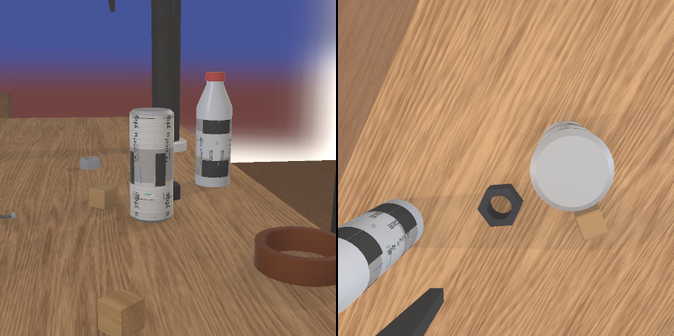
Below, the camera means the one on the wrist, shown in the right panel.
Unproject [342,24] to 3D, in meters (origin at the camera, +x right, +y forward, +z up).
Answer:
(-0.593, 1.283, 0.526)

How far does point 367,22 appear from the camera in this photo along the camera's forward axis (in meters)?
1.27

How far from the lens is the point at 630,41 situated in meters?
0.30

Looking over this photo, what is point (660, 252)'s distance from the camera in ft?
1.08

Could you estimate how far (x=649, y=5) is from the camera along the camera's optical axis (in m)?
0.29

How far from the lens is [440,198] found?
0.36m

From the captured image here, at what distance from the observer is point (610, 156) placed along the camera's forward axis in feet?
0.63

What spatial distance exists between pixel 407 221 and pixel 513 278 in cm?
12.8

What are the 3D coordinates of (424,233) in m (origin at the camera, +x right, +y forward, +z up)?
(-0.087, 0.366, -0.071)

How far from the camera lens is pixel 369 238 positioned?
278mm

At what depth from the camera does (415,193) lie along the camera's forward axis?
1.177ft

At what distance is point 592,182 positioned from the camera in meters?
0.19

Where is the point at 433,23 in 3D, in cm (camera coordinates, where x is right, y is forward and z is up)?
(-6.8, 32.4, 13.9)
